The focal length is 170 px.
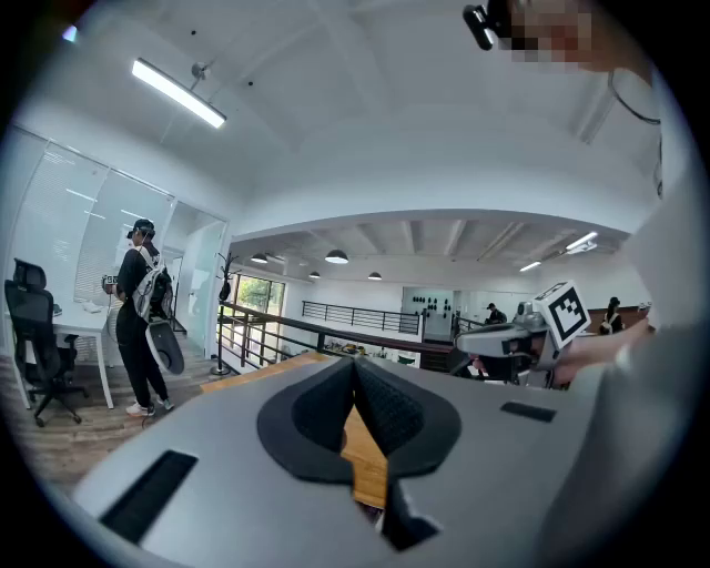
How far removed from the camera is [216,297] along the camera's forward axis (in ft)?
7.333

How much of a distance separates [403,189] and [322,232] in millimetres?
4419

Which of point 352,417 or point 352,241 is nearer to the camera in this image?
point 352,417

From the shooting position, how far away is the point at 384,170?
1.598m

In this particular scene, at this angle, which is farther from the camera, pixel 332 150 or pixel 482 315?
pixel 482 315

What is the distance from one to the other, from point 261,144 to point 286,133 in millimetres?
503

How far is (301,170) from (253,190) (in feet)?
3.736

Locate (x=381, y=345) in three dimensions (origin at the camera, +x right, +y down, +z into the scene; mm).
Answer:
(235, 562, 1367)

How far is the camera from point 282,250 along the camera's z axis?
6258 mm

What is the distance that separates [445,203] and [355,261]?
21.821 ft

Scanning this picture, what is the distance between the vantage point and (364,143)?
5.849ft

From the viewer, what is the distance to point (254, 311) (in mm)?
2082

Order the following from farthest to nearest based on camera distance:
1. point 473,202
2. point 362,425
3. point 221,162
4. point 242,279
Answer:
point 242,279
point 221,162
point 473,202
point 362,425

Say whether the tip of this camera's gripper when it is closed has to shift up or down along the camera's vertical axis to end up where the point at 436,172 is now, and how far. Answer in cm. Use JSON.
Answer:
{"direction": "up", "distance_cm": 111.8}

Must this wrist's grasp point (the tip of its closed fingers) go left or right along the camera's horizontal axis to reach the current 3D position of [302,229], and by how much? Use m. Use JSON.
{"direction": "left", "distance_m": 0.669}

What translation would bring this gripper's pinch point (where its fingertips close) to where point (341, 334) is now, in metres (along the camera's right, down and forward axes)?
(-0.127, 0.459, 1.417)

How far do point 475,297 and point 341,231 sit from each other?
633.0 centimetres

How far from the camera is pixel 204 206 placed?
193.7cm

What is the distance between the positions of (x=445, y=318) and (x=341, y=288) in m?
5.109

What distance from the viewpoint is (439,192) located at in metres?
1.338

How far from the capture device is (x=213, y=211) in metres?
2.080

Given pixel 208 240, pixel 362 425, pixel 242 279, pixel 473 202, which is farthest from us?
pixel 242 279

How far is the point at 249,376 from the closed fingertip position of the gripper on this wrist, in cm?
107.9

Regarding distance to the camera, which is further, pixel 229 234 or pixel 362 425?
pixel 229 234

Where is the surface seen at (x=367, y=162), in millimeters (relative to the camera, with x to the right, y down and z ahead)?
(163, -1371, 1700)

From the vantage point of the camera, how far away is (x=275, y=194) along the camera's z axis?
2222 millimetres

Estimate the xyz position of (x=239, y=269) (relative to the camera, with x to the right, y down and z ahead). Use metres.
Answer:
(-4.012, -0.396, 5.174)
